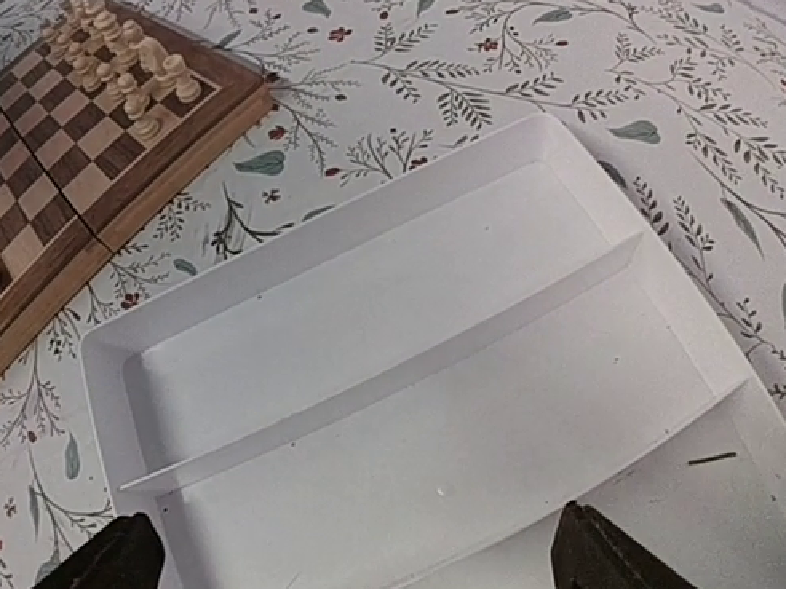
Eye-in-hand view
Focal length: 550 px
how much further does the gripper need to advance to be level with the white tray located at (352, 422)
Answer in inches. 4.8 in
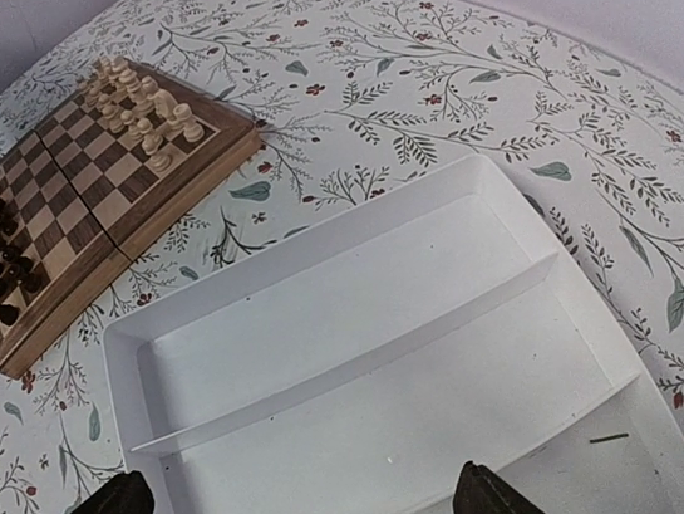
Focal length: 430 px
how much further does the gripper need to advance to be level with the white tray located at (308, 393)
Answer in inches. 4.6 in
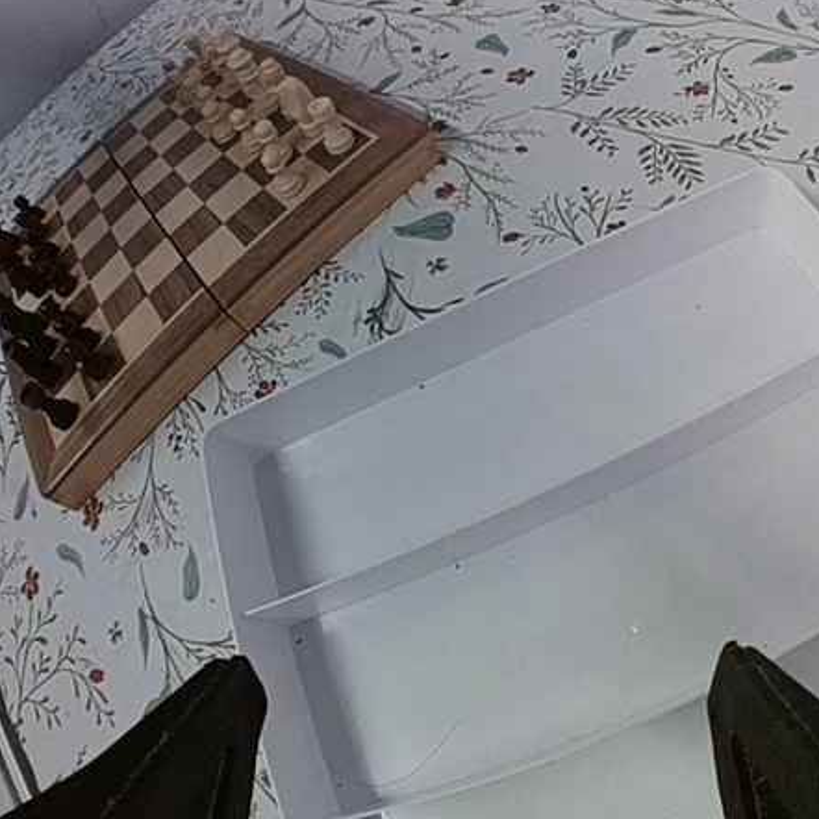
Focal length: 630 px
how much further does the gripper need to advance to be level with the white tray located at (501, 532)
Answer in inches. 4.5 in
